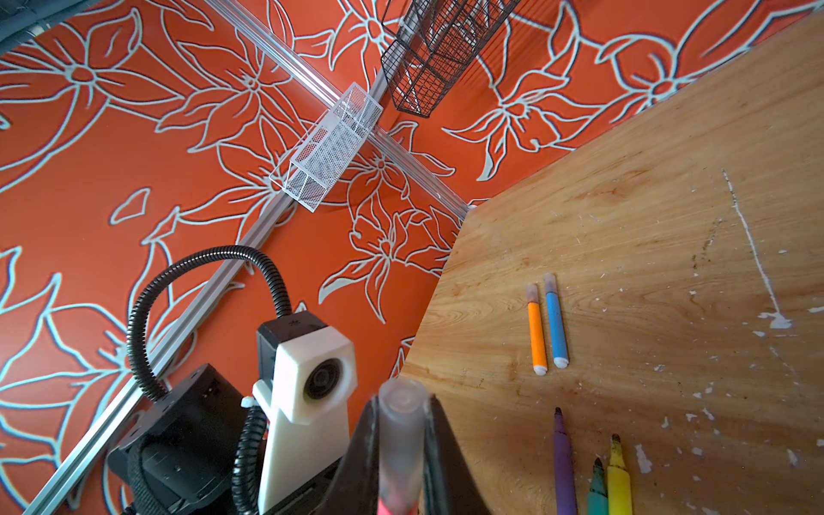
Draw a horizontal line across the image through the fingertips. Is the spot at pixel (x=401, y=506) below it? yes
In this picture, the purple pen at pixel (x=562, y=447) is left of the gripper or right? right
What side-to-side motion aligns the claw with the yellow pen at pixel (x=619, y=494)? 172 mm to the right
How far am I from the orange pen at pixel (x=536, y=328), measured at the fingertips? 347 mm
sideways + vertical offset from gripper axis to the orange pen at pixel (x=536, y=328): 183 mm to the right, 175 mm down
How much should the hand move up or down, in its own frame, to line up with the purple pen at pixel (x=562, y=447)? 198 mm down
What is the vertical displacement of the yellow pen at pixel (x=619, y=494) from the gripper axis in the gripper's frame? 176 mm down
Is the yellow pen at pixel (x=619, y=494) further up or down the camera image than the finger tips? down
